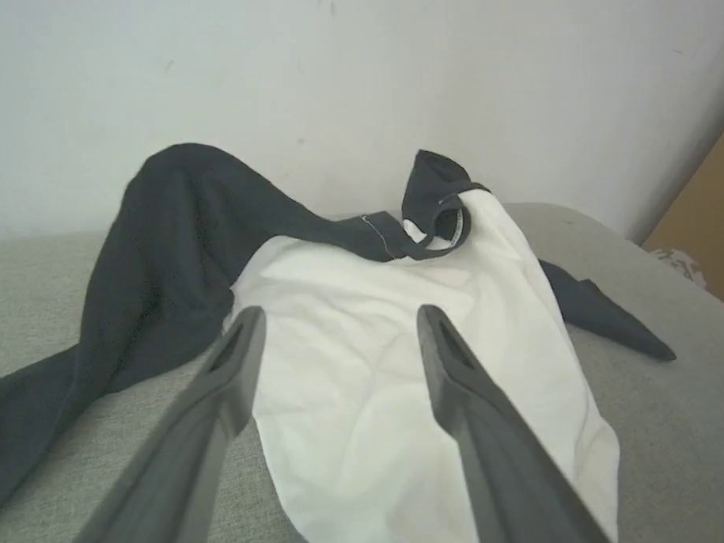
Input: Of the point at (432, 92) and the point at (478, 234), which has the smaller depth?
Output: The point at (478, 234) is nearer the lens.
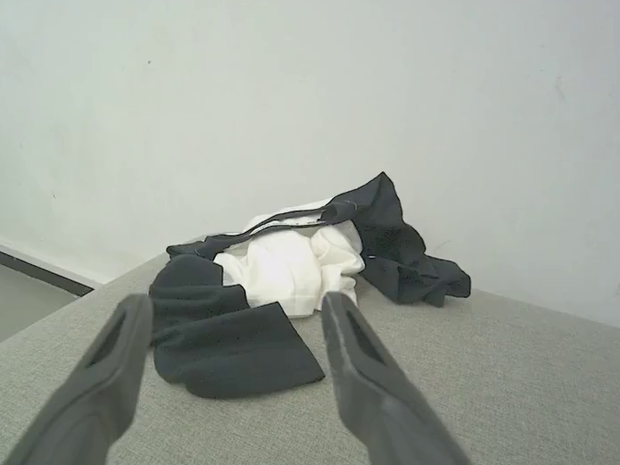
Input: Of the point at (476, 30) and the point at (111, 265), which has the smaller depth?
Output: The point at (476, 30) is nearer the lens.
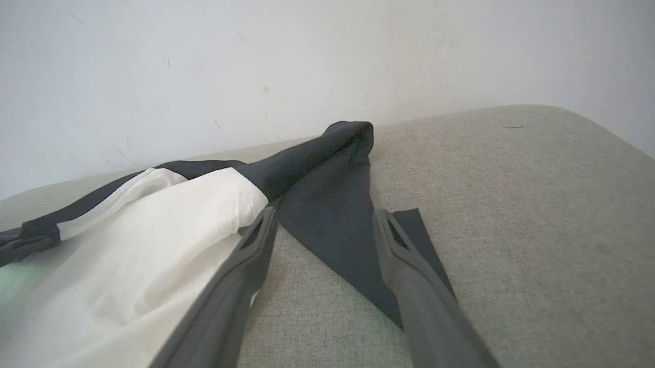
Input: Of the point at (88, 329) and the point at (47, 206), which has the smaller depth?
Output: The point at (88, 329) is nearer the lens.
